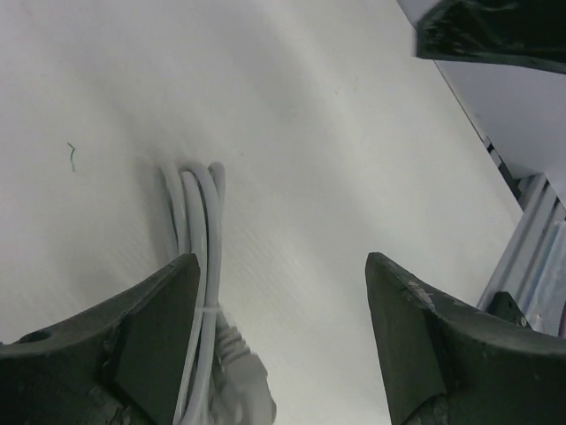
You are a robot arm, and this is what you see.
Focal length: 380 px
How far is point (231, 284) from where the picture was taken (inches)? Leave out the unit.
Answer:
9.8
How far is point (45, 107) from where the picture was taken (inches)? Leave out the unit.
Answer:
8.4
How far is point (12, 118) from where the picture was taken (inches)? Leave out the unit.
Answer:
8.1
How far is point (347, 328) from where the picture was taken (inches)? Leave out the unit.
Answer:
11.3
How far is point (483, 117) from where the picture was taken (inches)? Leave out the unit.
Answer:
19.8
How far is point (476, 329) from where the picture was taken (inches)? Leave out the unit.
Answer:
3.0
